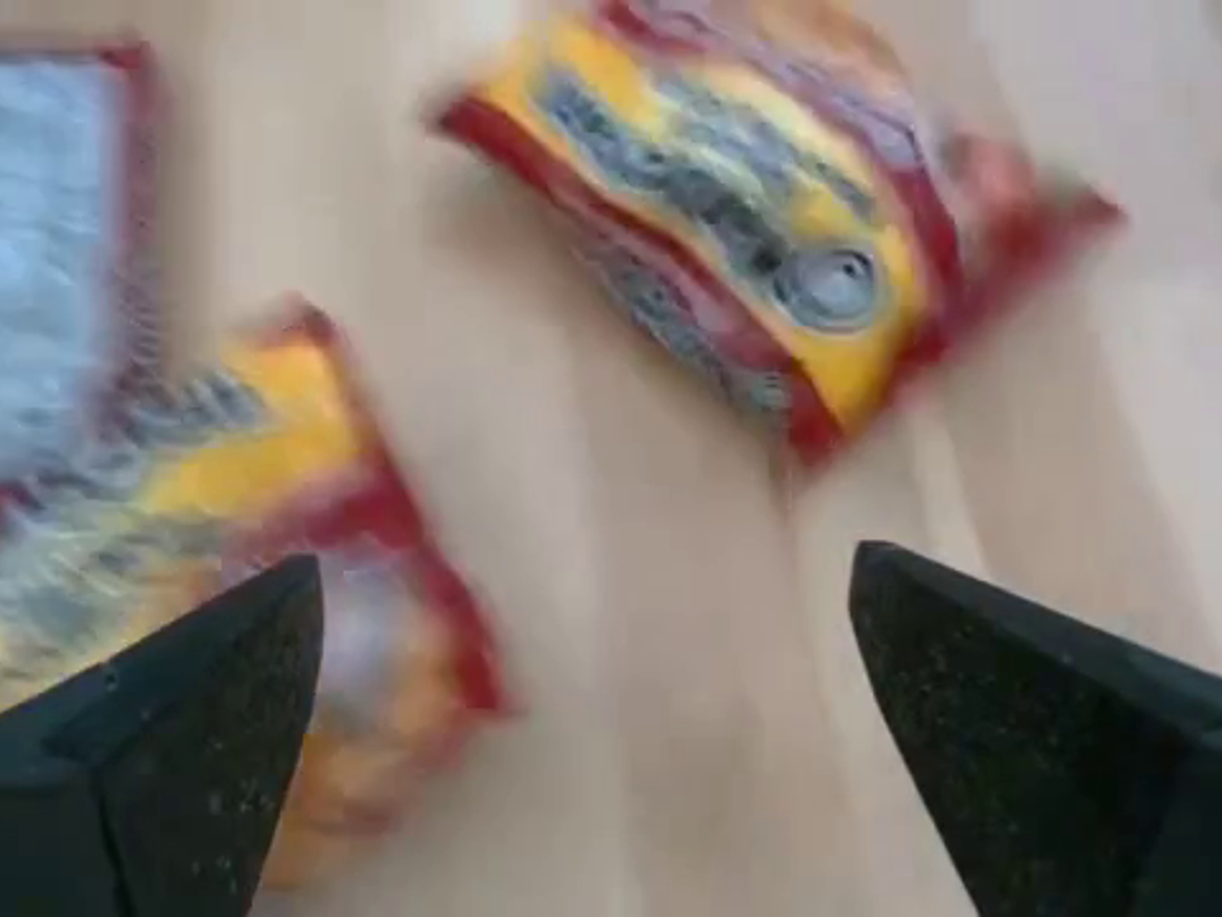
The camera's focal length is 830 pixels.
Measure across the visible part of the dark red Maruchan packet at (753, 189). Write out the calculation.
Actual span ~ 8.9 cm
Edges: (631, 317), (889, 49)
Span in pixels = sqrt((889 - 631)**2 + (317 - 49)**2) = 372 px
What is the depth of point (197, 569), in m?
0.159
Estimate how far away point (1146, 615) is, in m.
0.188
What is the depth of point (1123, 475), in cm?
20.0
